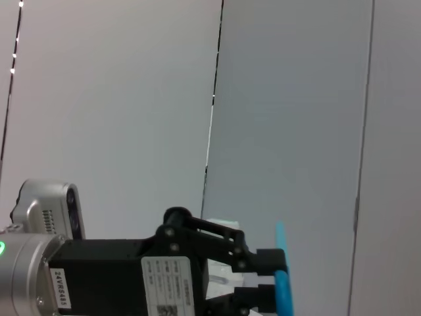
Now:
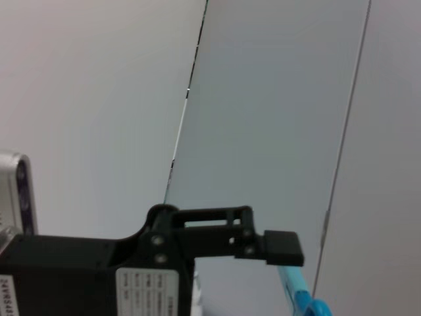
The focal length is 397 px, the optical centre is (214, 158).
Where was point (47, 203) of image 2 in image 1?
[96, 216]
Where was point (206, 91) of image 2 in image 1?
[230, 97]
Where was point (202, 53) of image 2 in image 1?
[223, 61]
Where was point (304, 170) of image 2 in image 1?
[330, 161]
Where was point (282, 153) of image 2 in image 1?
[308, 147]
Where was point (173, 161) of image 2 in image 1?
[206, 167]
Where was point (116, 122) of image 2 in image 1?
[150, 136]
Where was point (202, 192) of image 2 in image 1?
[237, 192]
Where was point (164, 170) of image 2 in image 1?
[199, 176]
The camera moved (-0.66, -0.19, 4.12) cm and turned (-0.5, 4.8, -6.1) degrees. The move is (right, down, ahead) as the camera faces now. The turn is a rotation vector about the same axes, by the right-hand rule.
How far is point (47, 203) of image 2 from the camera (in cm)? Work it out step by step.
Same point in image 1: (96, 216)
Lens distortion: small
With the camera's turn undone = (96, 216) rotated by (0.5, -4.8, 6.1) degrees = (53, 199)
Parallax in x = 53 - 47 = 6 px, too small to triangulate
Depth by eye ≈ 70.6 cm
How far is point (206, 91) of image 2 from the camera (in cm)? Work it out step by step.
Same point in image 1: (230, 97)
Lens distortion: small
With the camera's turn undone = (230, 97) rotated by (0.5, -4.8, 6.1) degrees = (203, 94)
Parallax in x = 203 - 206 = -3 px, too small to triangulate
Depth by eye ≈ 81.0 cm
